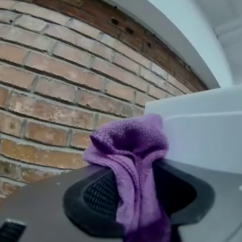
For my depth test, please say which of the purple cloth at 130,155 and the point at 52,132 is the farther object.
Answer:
The point at 52,132
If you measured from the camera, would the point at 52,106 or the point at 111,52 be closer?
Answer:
The point at 52,106
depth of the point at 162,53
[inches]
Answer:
18.0 in
